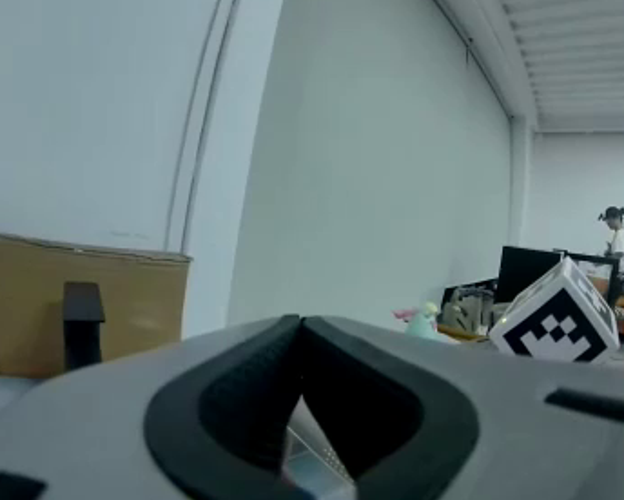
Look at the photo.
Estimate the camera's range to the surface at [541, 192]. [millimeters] Approximately 3449 mm.
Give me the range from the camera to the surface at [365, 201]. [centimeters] Looks like 106.9 cm.
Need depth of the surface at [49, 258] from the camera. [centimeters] That's 29.9 cm.
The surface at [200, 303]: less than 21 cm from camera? nope
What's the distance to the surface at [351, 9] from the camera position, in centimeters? Approximately 81.0 cm.
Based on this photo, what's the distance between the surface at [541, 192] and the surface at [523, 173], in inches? About 36.5 in, straight-line.
